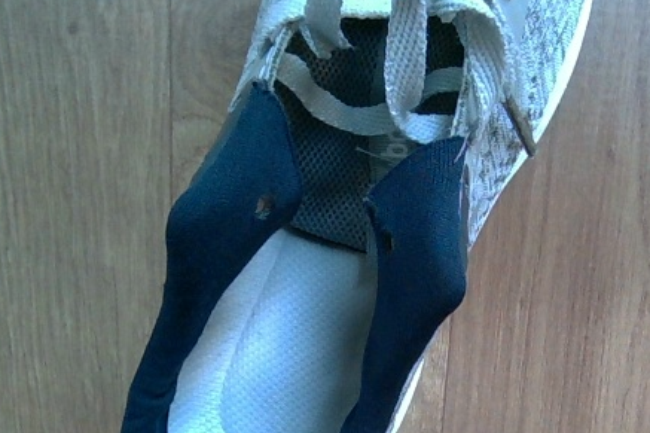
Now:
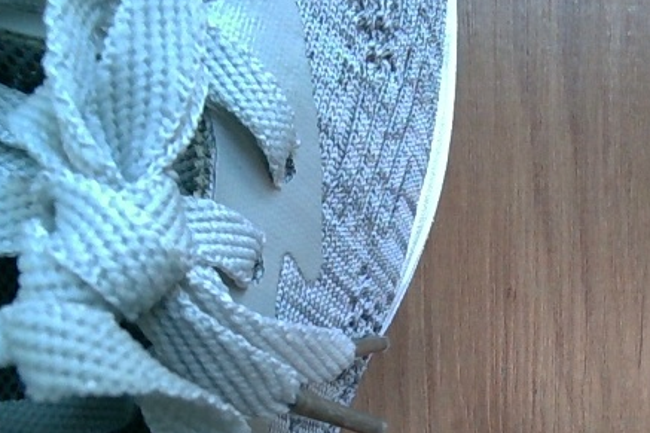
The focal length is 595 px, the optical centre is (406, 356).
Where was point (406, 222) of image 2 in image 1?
[558, 63]
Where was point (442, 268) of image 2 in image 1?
[563, 131]
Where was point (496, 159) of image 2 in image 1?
[611, 56]
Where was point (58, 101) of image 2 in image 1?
out of view
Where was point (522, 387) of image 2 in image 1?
[610, 228]
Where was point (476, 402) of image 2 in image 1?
[575, 235]
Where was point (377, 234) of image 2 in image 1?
[544, 58]
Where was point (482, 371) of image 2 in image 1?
[582, 212]
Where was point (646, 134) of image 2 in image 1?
out of view
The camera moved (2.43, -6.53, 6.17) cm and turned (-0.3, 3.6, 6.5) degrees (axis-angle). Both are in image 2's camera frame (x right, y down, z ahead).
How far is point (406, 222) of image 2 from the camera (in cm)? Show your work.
In image 1: (558, 63)
Lens distortion: small
With the camera's turn undone = (558, 63) rotated by (0.3, -3.6, -6.5) degrees = (485, 50)
Shift in y = 50 − 222 = -172 px
Pixels from centre = 50 − 356 = -306 px
Depth = (focal length × move down − pixels from centre × move ahead) ÷ shift = (595 × (-6.53) − (-306) × 6.17) ÷ (-172) = (-3885.35 − (-1888.02)) ÷ (-172) = -1997.33 ÷ (-172) = 11.6 cm
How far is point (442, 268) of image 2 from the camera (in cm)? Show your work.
In image 1: (563, 131)
Lens distortion: small
With the camera's turn undone = (563, 131) rotated by (0.3, -3.6, -6.5) degrees = (498, 116)
Shift in y = 116 − 268 = -152 px
Pixels from centre = 116 − 356 = -240 px
Depth = (focal length × move down − pixels from centre × move ahead) ÷ shift = (595 × (-6.53) − (-240) × 6.17) ÷ (-152) = (-3885.35 − (-1480.8)) ÷ (-152) = -2404.55 ÷ (-152) = 15.8 cm
